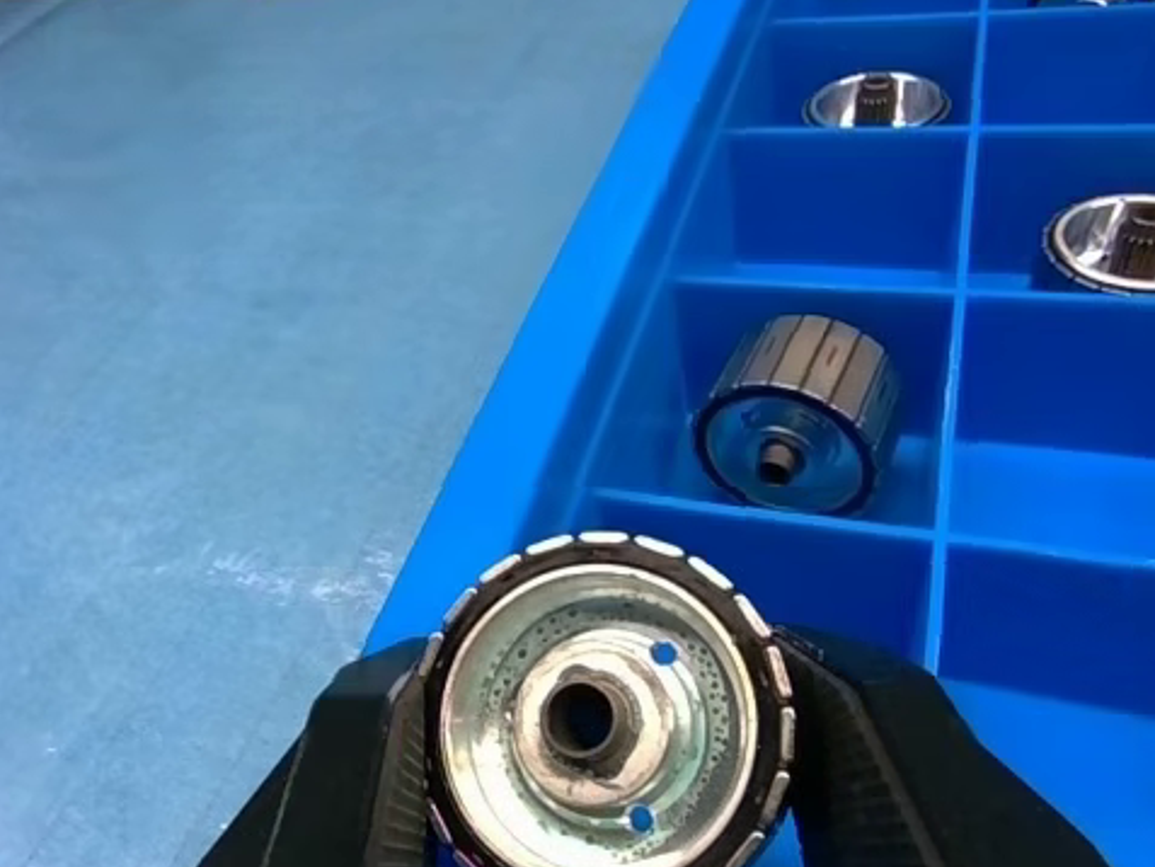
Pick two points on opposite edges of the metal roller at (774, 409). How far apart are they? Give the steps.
True span ≈ 3.3 cm
Endpoints: (707, 401), (892, 423)
Span in pixels = √((892 - 707)² + (423 - 401)²) = 186 px
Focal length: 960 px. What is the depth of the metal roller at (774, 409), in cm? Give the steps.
Distance = focal length · true span / span in pixels = 960 · 3.3 / 186 = 17.0 cm
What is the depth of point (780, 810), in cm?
8.8
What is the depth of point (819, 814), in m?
0.088
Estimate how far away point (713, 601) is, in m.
0.094
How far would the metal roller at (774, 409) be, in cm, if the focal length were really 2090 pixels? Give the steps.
Distance = focal length · true span / span in pixels = 2090 · 3.3 / 186 = 37.1 cm
